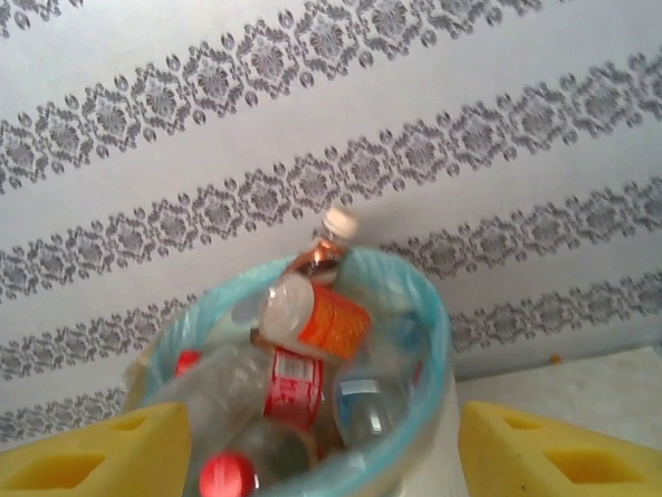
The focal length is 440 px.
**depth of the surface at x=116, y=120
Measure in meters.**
I'd say 0.456 metres.

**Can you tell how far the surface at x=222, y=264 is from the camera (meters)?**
Maybe 0.550 metres.

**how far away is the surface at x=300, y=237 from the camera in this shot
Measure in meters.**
About 0.526 metres.

